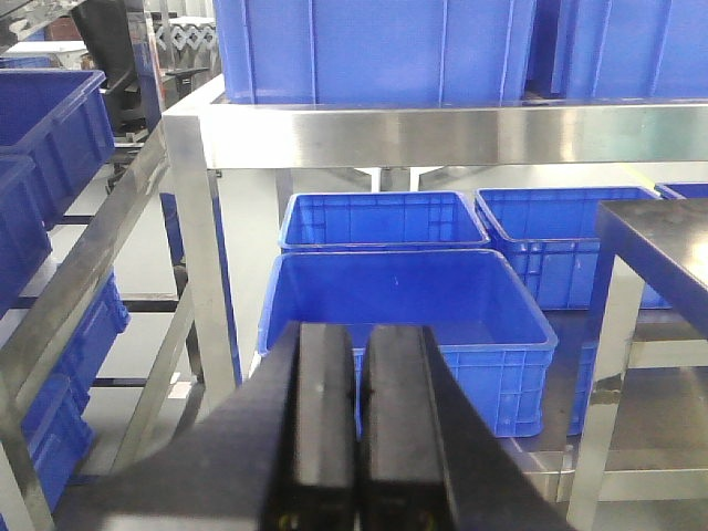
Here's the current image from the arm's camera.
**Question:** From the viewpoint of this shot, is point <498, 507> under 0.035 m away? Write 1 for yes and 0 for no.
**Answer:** 0

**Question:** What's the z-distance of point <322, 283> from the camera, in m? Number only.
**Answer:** 1.034

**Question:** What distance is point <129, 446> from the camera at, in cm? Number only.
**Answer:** 101.1

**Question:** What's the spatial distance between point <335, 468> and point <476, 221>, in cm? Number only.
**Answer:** 115.6

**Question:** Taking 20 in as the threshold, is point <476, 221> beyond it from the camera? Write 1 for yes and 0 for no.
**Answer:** 1

